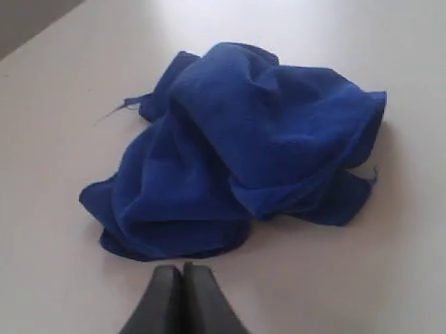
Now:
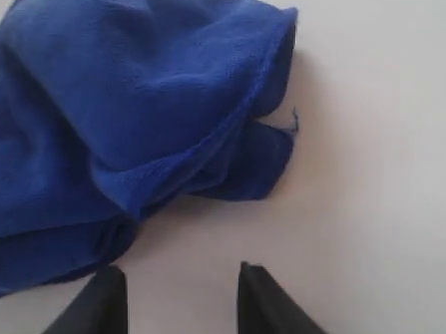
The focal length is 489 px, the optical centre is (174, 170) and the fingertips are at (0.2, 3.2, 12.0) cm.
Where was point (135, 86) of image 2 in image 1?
[268, 140]
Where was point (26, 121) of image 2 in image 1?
[185, 150]
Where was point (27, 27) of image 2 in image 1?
[195, 92]
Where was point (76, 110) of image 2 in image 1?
[225, 148]
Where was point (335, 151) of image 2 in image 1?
[402, 200]
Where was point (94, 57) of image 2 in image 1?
[241, 118]
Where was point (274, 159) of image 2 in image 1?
[355, 199]
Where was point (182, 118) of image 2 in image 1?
[294, 162]
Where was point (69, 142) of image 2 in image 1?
[213, 167]
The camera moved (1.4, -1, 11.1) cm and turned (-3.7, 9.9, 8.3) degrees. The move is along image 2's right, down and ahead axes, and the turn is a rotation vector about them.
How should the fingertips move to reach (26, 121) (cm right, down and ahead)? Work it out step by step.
In image 1: (185, 150)
Lens distortion: small
Corrected for the turn = (185, 150) rotated by (3.7, -9.9, -8.3) degrees = (95, 123)
Disparity in x = 95 − 26 = 69 px
Pixels from centre = 95 − 174 = -79 px
Depth = (focal length × move right − pixels from centre × move ahead) ÷ disparity = (489 × 1.4 − (-79) × 11.1) ÷ 69 = (684.6 − (-876.9)) ÷ 69 = 1561.5 ÷ 69 = 22.6 cm
Right of the camera = (x − centre x) × depth ÷ focal length = (26 − 174) × 22.6 ÷ 489 = -6.8 cm
Down from the camera = (y − centre y) × depth ÷ focal length = (121 − 170) × 22.6 ÷ 489 = -2.3 cm
From the fingertips = (right, down, depth) − fingertips = (-6.8, -2.3, 22.6) − (0.2, 3.2, 12.0) = (-7.0, -5.5, 10.6) cm
If I closed now, would that point be between the fingertips? no
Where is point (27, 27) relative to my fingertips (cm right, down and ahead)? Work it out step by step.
In image 1: (195, 92)
Lens distortion: small
Corrected for the turn = (195, 92) rotated by (3.7, -9.9, -8.3) degrees = (96, 62)
Disparity in x = 96 − 27 = 69 px
Pixels from centre = 96 − 174 = -78 px
Depth = (focal length × move right − pixels from centre × move ahead) ÷ disparity = (489 × 1.4 − (-78) × 11.1) ÷ 69 = (684.6 − (-865.8)) ÷ 69 = 1550.4 ÷ 69 = 22.5 cm
Right of the camera = (x − centre x) × depth ÷ focal length = (27 − 174) × 22.5 ÷ 489 = -6.8 cm
Down from the camera = (y − centre y) × depth ÷ focal length = (27 − 170) × 22.5 ÷ 489 = -6.6 cm
From the fingertips = (right, down, depth) − fingertips = (-6.8, -6.6, 22.5) − (0.2, 3.2, 12.0) = (-7.0, -9.8, 10.5) cm
If I closed now, would that point be between the fingertips? no
